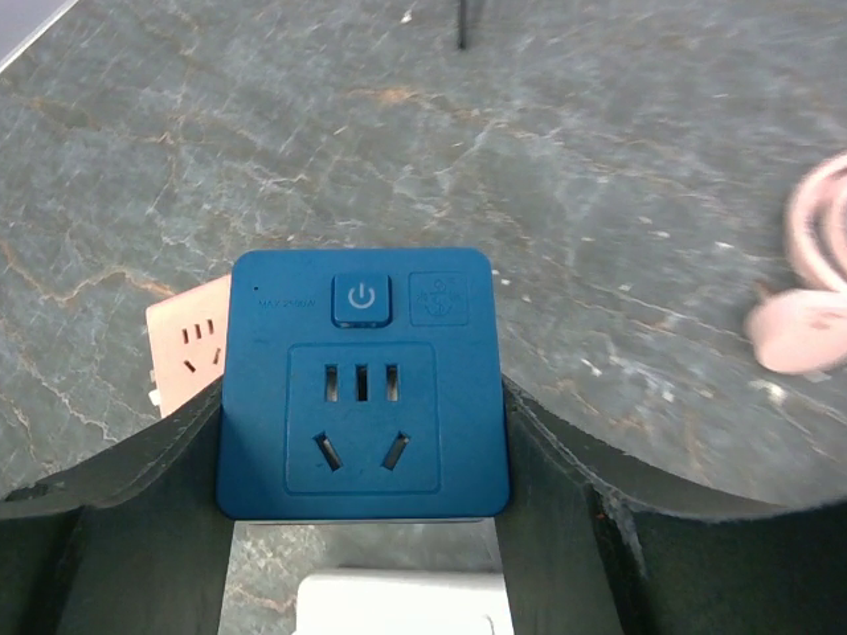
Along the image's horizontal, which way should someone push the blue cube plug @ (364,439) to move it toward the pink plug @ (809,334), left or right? right
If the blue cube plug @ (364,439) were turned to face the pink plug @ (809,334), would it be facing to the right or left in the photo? right
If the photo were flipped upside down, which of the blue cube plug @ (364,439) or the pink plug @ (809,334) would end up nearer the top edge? the blue cube plug
